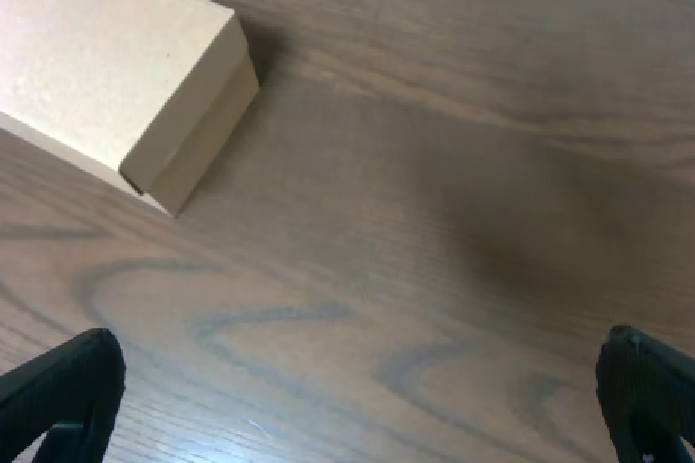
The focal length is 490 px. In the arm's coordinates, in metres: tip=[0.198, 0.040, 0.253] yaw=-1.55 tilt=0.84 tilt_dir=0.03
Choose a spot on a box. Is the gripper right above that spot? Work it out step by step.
Box: pixel (72, 47)
Going straight down, the gripper lands at: (360, 393)
Error right in the picture ≈ -0.189 m
Error up in the picture ≈ 0.204 m
Picture right, in the arm's axes = (cos(yaw), sin(yaw)) = (cos(-1.55), sin(-1.55)) = (0.021, -1.000)
Picture up, in the arm's axes = (-sin(yaw), cos(yaw)) = (1.000, 0.021)
Move = error right * picture right + error up * picture up = -0.189 * (0.021, -1.000) + 0.204 * (1.000, 0.021) = (0.200, 0.193) m
New position = tip + move = (0.198, 0.040) + (0.200, 0.193) = (0.398, 0.233) m
Length of the move = sqrt(0.200^2 + 0.193^2) = 0.278 m
Lined up (within 0.02 m)? 0.278 >= 0.02, so no
